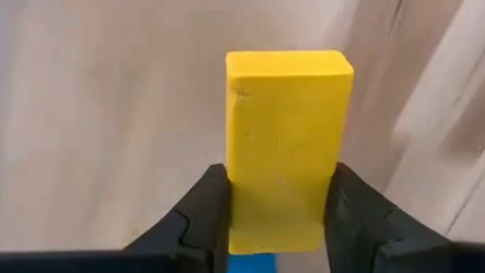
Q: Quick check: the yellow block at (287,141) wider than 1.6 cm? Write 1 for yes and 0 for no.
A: 1
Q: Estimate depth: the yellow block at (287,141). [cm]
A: 8.4
